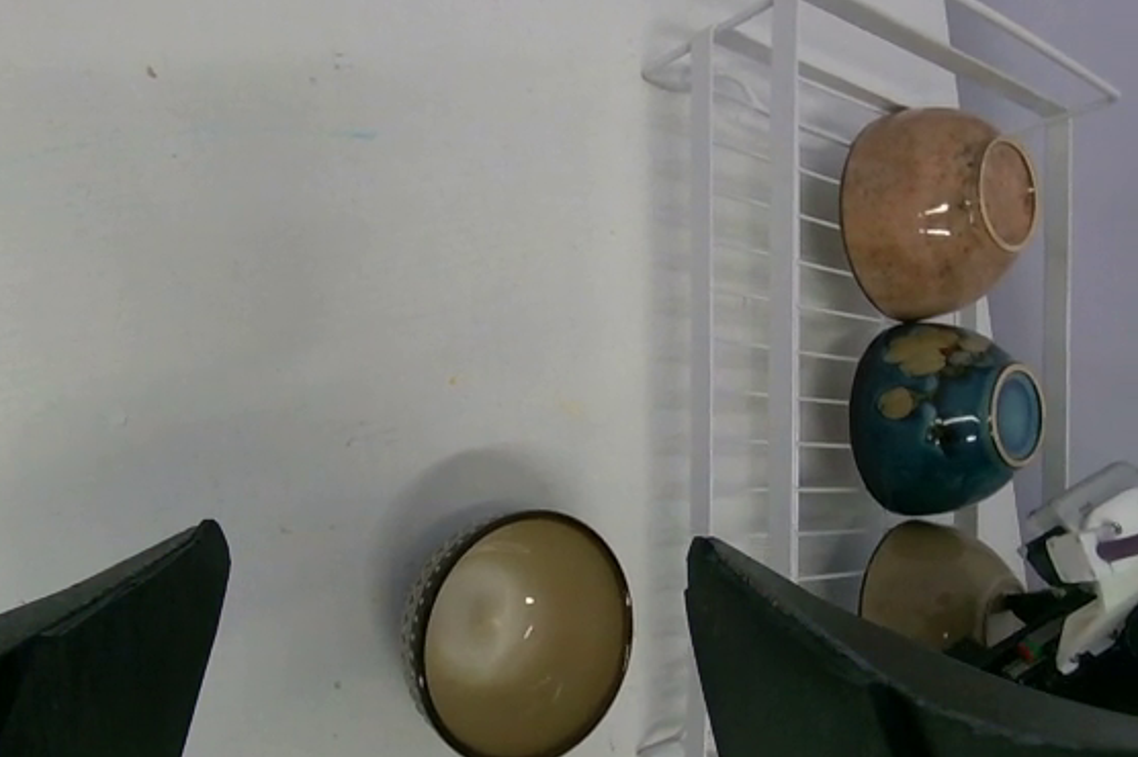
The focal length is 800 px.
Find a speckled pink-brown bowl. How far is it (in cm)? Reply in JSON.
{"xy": [936, 193], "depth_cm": 44.3}
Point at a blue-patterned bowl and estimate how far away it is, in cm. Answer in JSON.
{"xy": [946, 410], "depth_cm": 44.6}
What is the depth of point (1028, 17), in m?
0.604
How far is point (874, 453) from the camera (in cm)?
47.1
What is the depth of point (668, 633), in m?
0.467
